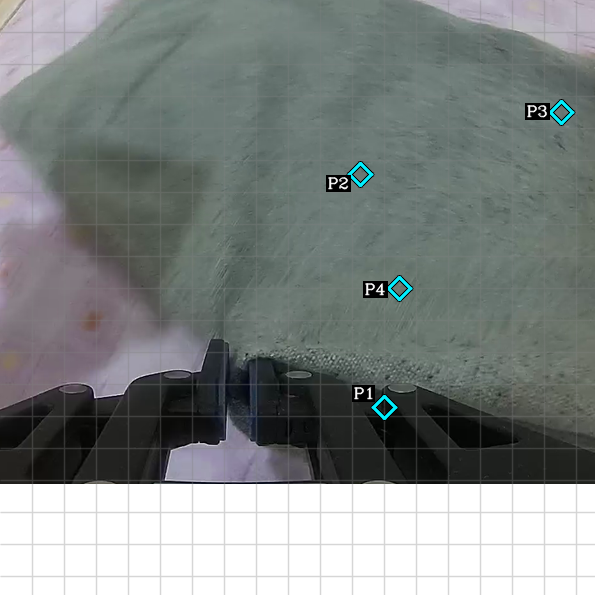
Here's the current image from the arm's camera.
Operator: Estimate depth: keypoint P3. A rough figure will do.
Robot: roughly 18 centimeters
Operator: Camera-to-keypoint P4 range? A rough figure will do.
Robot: roughly 16 centimeters
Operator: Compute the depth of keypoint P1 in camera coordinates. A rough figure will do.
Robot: roughly 9 centimeters
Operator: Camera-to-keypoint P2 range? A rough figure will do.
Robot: roughly 19 centimeters
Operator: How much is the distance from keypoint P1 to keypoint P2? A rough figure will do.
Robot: roughly 12 centimeters
